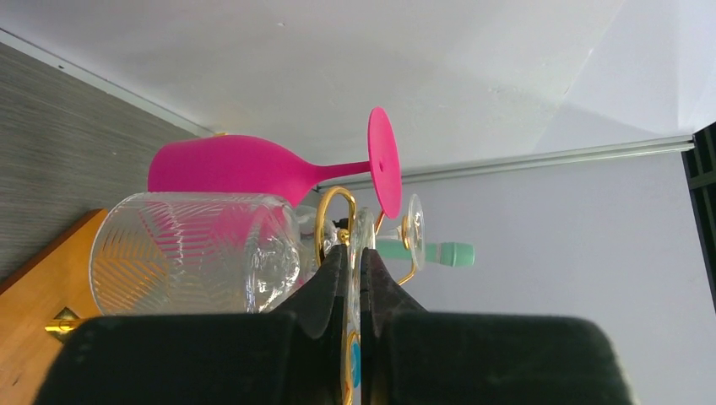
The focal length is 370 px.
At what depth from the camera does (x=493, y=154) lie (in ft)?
2.98

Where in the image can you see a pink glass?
(241,164)

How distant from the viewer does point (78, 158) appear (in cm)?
38.8

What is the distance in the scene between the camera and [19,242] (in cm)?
32.9

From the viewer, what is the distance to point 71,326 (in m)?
0.34

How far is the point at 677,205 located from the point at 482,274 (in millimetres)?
481

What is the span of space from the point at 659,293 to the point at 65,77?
1.17 m

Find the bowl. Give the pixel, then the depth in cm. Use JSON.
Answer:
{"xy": [194, 253], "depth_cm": 15.0}

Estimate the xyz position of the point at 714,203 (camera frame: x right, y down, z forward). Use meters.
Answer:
(2.342, 0.002, 2.372)

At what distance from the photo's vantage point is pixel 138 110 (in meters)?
0.47

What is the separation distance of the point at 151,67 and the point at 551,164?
0.91m

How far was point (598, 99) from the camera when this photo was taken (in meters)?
0.62

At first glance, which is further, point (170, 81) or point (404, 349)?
point (170, 81)

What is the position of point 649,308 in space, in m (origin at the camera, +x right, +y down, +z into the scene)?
(0.685, 0.247, 0.847)

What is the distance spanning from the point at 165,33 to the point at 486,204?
2.747ft

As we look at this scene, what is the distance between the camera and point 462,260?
0.66 metres

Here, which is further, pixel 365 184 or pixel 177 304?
pixel 365 184

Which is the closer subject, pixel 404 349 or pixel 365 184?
pixel 404 349

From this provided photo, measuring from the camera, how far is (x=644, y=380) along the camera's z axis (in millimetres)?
832
